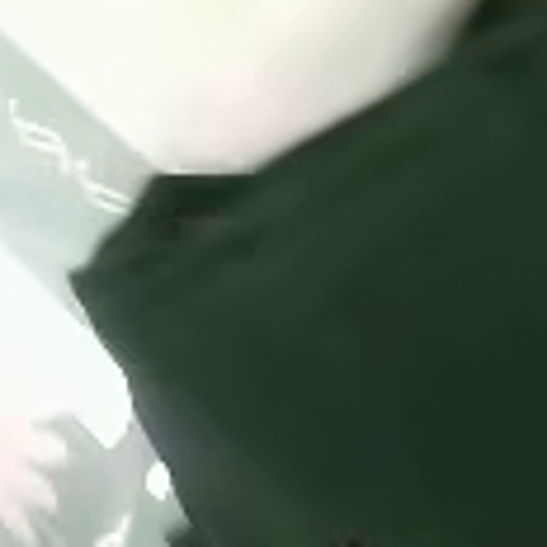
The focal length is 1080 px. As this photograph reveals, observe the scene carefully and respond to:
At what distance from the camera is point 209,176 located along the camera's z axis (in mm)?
339

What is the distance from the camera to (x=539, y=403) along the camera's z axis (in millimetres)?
305

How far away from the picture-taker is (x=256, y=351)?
1.130 ft

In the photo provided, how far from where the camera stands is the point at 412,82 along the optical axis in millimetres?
307

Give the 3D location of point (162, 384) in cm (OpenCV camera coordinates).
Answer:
(-3.7, 3.7, 35.9)

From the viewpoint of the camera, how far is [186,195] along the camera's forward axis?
1.130ft

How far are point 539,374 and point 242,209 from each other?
0.099 meters

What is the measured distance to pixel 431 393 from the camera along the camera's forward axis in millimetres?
319

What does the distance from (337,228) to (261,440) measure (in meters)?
0.073

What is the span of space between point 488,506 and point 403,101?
0.381 ft

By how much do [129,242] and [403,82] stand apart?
4.11 inches

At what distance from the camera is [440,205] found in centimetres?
31.1

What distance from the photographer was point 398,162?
0.315 m

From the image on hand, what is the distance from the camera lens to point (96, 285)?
1.203 ft

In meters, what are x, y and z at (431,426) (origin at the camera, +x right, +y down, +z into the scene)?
(0.045, 0.045, 0.320)

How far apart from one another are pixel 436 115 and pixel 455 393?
0.254ft

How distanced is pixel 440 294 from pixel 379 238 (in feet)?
0.079

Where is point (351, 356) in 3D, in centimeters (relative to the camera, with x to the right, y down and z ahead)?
(2.3, 2.5, 33.1)
